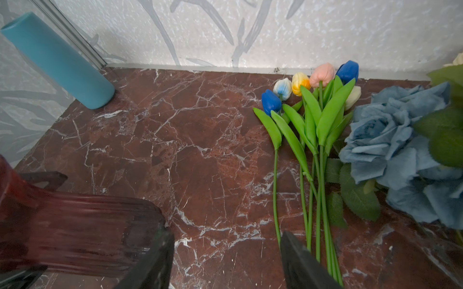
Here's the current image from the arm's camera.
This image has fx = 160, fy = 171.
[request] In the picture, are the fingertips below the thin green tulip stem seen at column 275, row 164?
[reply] Yes.
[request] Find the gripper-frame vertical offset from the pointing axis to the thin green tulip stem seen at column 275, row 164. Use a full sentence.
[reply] The up/down move of the end effector in its own frame that lines it up with the thin green tulip stem seen at column 275, row 164 is 59 millimeters down.
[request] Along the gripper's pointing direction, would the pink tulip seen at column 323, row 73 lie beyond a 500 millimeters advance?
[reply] no
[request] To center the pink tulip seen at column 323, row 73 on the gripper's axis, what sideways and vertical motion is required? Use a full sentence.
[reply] To face the pink tulip seen at column 323, row 73 head-on, the hand should translate 163 millimeters to the right and 66 millimeters up.
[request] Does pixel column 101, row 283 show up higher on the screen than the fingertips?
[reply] No.
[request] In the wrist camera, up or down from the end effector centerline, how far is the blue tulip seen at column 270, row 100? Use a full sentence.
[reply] In the gripper's own frame, the blue tulip seen at column 270, row 100's up/down displacement from the approach line is 23 millimeters up.
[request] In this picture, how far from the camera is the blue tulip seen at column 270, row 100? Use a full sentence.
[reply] The blue tulip seen at column 270, row 100 has a depth from the camera of 298 millimeters.
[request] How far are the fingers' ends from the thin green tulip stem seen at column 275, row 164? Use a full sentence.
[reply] The thin green tulip stem seen at column 275, row 164 sits 195 millimeters from the gripper's fingertips.
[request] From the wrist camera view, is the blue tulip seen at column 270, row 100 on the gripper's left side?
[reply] no
